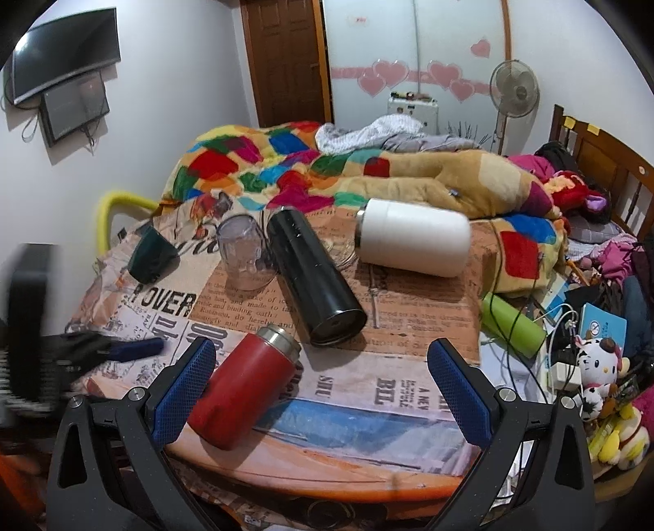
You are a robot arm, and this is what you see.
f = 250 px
I need to know if the spot at pixel 490,259 is closer than 0.2 m to the camera.

no

I'm wondering how far the spot at pixel 390,342 is from the spot at pixel 209,68. (in m) Reply in plain English.

The straight-line distance between the spot at pixel 209,68 and the spot at pixel 390,342 is 2.566 m.

How far does the camera sit from the spot at pixel 372,404? (in m) Reply in plain English.

In this image, the depth of the spot at pixel 372,404 is roughly 0.218 m.

Is the camera closer to the spot at pixel 209,68 than to the spot at pixel 443,439?

no

The spot at pixel 443,439 and the spot at pixel 372,404: distance? (in m) Reply in plain English.

A string stretched from the spot at pixel 443,439 to the spot at pixel 372,404 would measure 0.083 m.

